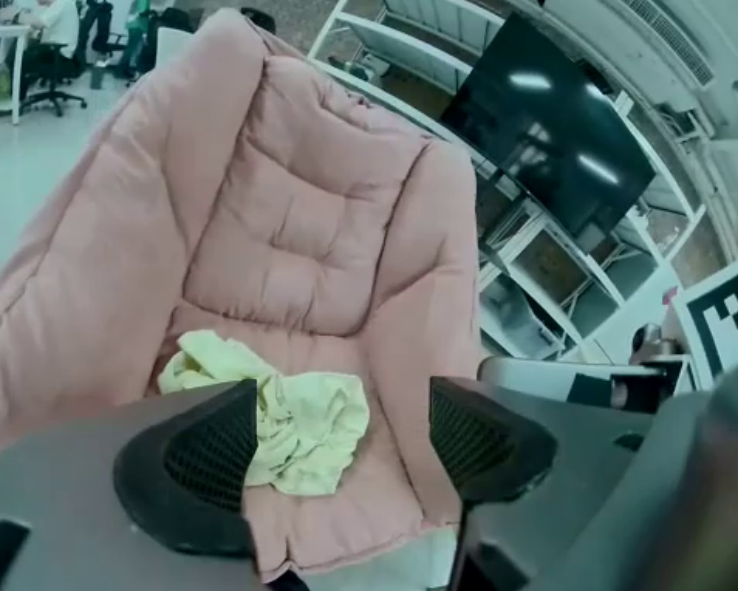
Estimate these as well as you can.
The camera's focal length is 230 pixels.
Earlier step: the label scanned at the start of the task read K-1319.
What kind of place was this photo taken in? It looks like an indoor office or lab space with shelves and a large screen.
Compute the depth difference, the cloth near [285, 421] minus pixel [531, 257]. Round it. approximately -65 inches
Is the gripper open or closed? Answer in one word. Open
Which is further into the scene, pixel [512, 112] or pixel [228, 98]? pixel [512, 112]
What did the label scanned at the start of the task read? The label read K-1319.
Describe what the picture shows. A gripper is held in front of a padded pink chair with a crumpled pale yellow-green cloth on its seat, and a large dark screen and white shelves are behind it.
